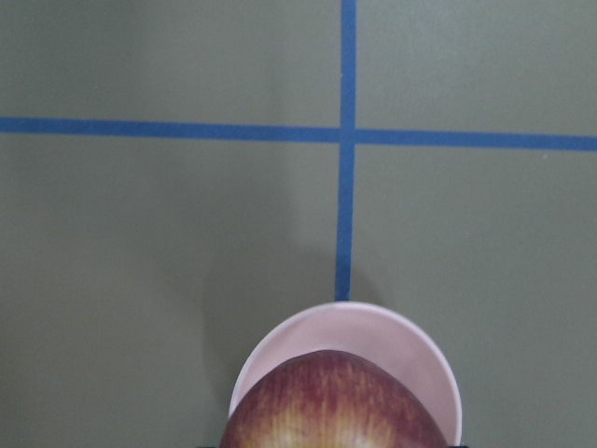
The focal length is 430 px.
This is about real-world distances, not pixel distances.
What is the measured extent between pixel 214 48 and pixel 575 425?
340 mm

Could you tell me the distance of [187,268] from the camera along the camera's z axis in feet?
0.911

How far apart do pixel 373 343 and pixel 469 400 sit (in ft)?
0.273

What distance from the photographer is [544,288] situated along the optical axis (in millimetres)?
283

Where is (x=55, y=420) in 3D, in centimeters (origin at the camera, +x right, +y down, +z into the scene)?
(-15.5, 12.4, 27.4)

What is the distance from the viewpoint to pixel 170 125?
0.913 ft

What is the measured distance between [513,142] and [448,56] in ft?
0.231

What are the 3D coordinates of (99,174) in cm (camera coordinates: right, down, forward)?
(-12.8, -3.3, 27.7)

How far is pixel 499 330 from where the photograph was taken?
11.09 inches

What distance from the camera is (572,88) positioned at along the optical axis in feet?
0.930

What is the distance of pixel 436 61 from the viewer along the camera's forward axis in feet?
0.924

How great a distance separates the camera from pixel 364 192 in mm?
281

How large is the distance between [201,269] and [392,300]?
12.5 cm

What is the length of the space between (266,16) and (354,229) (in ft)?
0.488

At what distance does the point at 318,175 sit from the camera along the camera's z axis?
0.280 meters

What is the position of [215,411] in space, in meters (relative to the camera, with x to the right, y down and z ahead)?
(-0.053, 0.118, 0.276)

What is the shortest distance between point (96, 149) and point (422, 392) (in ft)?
0.817

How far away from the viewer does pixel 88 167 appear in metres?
0.277
